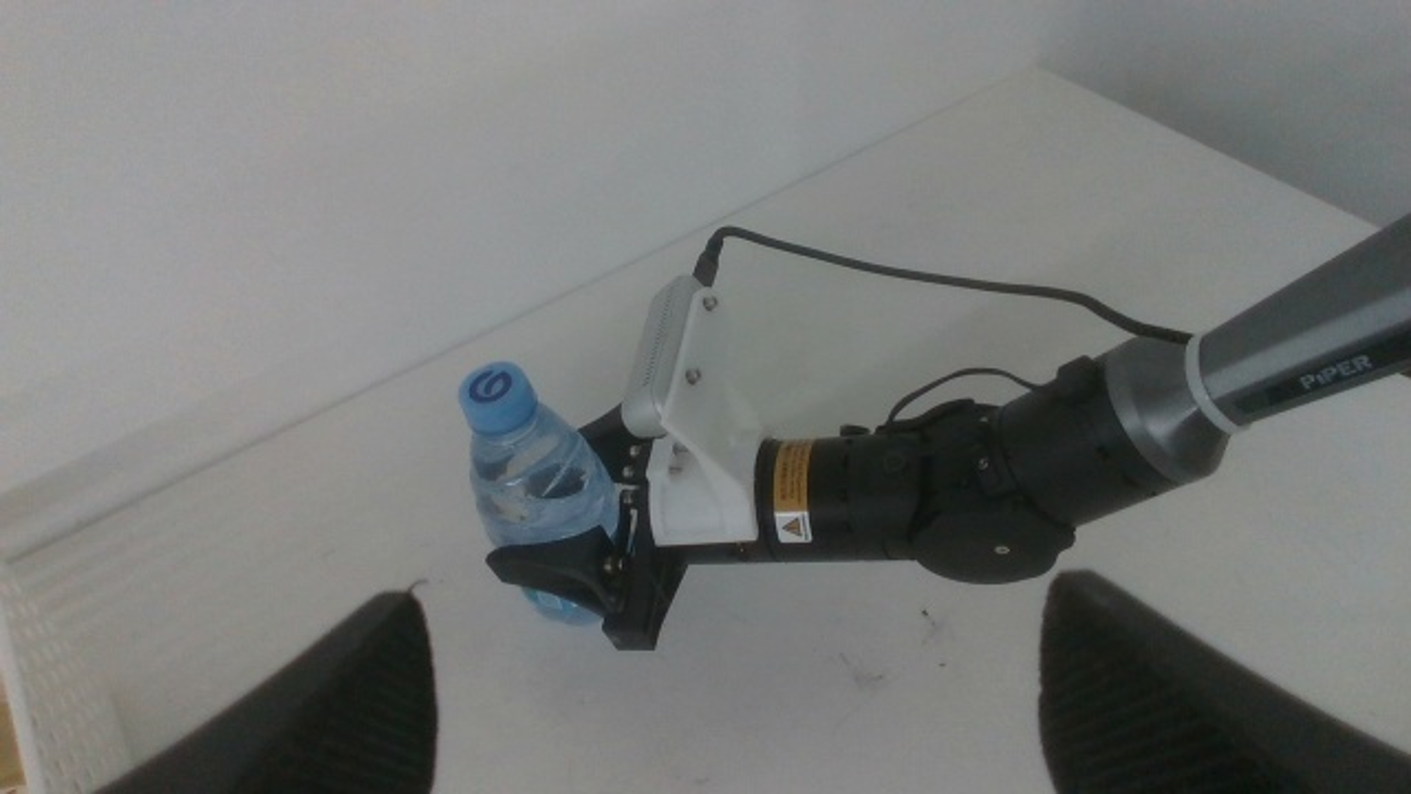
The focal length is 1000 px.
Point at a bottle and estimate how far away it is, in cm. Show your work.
Pixel: (530, 473)
Edges: (469, 460), (587, 445)
Size in pixels = sqrt((587 - 469)^2 + (460 - 445)^2) = 119 px
Actual size ≈ 5.3 cm
Depth = focal length * actual size / size in pixels = 1000 * 5.3 / 119 = 44.5 cm
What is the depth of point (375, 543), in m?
0.602
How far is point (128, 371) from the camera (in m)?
0.591
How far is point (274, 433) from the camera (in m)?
0.674
